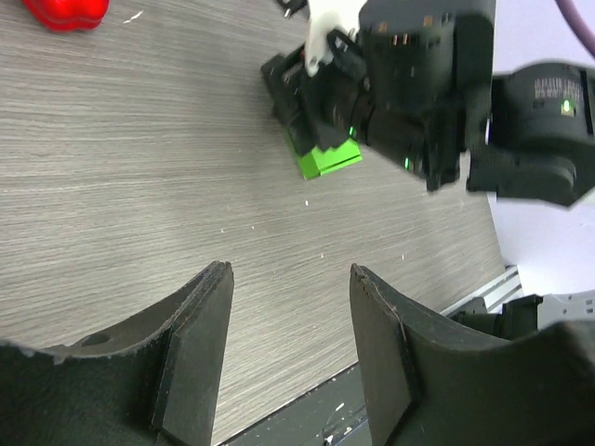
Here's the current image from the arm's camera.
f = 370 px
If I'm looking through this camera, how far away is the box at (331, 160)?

40.1 centimeters.

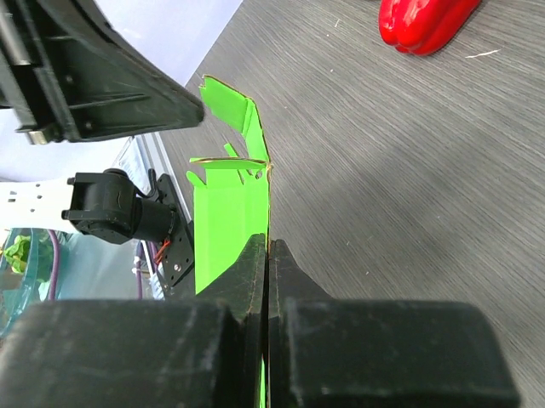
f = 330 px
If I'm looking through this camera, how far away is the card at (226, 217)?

21.6 centimeters.

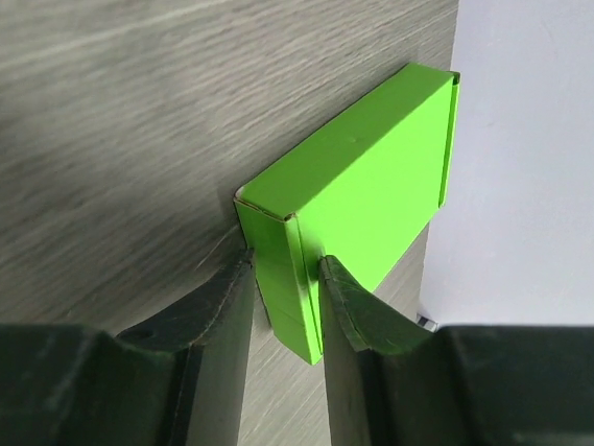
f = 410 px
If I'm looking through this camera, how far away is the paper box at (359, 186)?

16.1 centimeters.

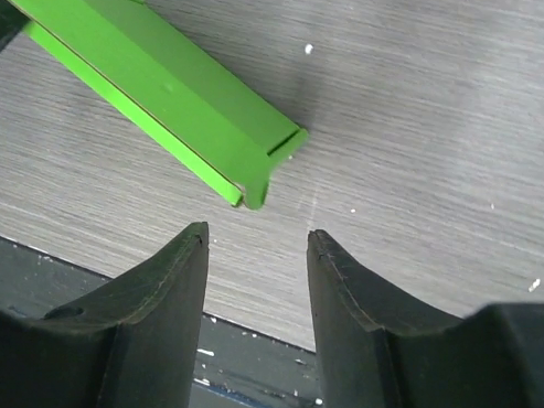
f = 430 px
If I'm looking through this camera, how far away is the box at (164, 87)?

17.8 centimeters.

